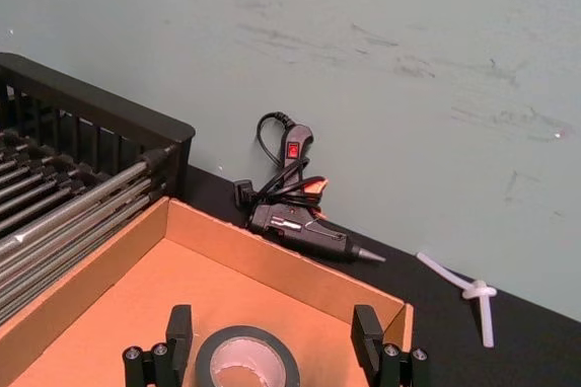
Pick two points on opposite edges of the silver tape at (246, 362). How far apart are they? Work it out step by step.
True size ≈ 5.5 cm
Opposite edges: (196, 369), (293, 358)
Size in the image = √((293 − 196)² + (369 − 358)²) = 98 px
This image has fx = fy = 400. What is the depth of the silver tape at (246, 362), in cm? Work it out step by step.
Distance = focal length × true size / size in the image = 400 × 5.5 / 98 = 22.4 cm
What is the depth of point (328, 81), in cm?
34.5
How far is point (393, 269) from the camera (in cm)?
36.5
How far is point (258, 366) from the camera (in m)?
0.24
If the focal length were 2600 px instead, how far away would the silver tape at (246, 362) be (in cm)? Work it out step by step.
Distance = focal length × true size / size in the image = 2600 × 5.5 / 98 = 145.9 cm
